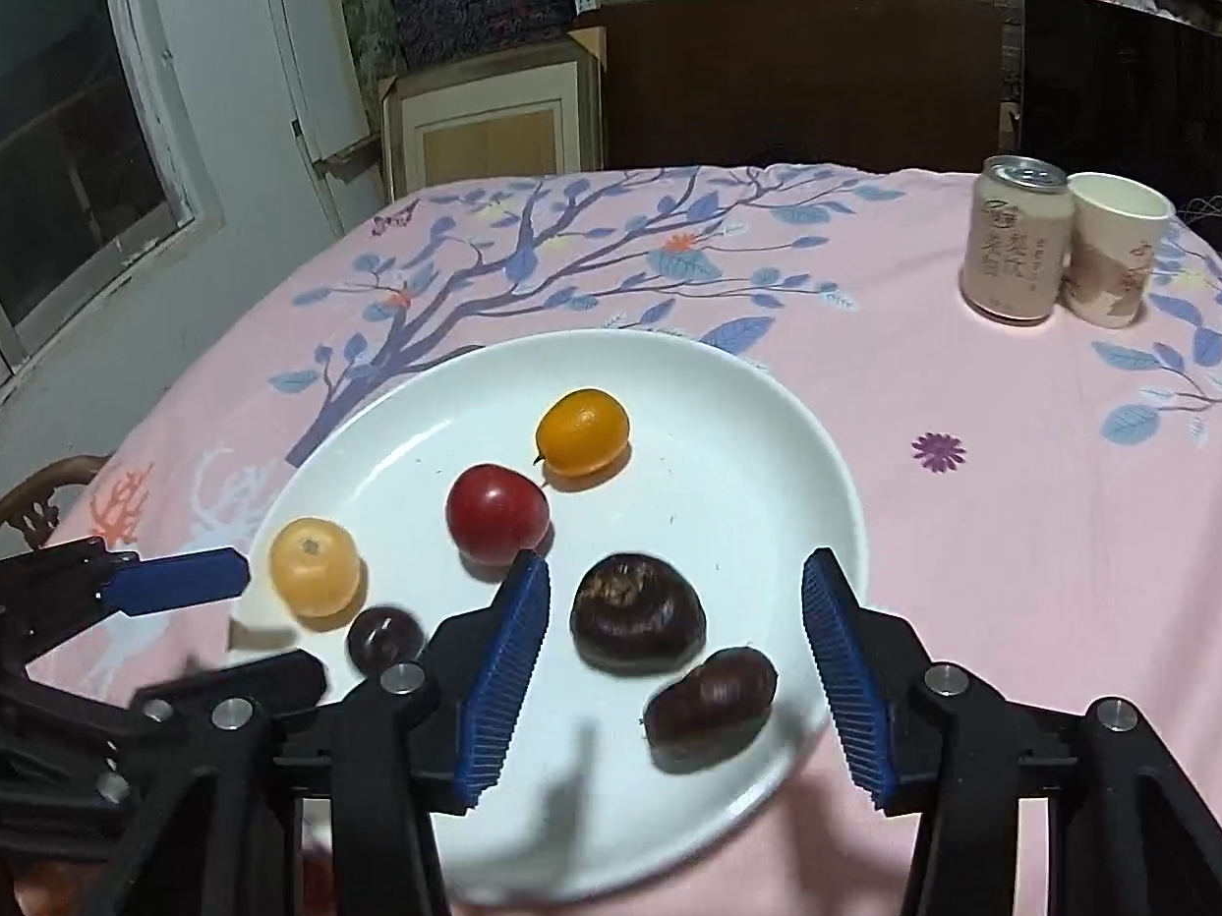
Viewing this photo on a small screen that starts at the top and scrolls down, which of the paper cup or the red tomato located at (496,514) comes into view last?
The red tomato

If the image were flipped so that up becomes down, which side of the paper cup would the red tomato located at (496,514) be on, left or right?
Left

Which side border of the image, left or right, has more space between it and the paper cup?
Left

